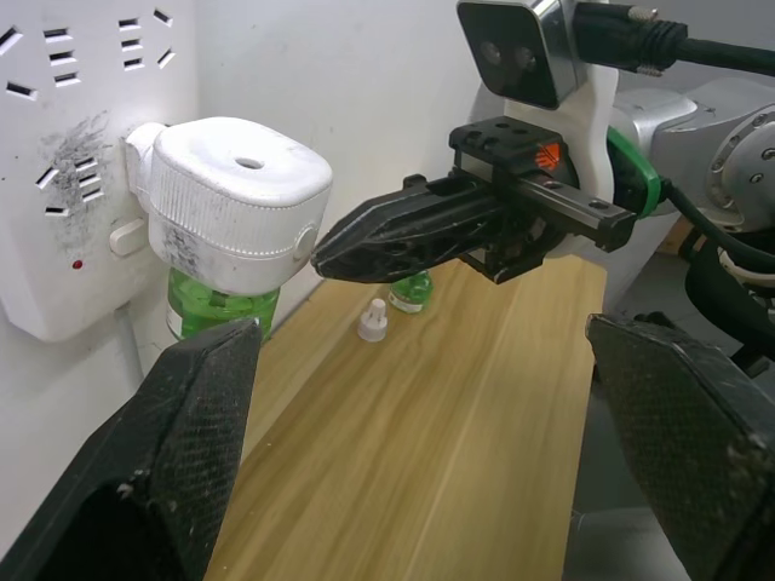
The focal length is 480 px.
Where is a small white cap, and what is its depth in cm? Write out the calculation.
Position in the image: (372, 327)
Edges: (372, 300), (372, 341)
Size in pixels = 341 − 300 = 41 px
True size ≈ 3.8 cm
Depth = focal length × true size ÷ size in pixels = 480 × 3.8 ÷ 41 = 44.5 cm
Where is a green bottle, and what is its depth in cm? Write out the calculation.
Position in the image: (409, 293)
Edges: (391, 303), (433, 286)
Size in pixels = √((433 − 391)² + (303 − 286)²) = 45 px
True size ≈ 4.5 cm
Depth = focal length × true size ÷ size in pixels = 480 × 4.5 ÷ 45 = 48.0 cm
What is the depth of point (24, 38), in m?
0.142
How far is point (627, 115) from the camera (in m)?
0.223
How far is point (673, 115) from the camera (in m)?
0.227
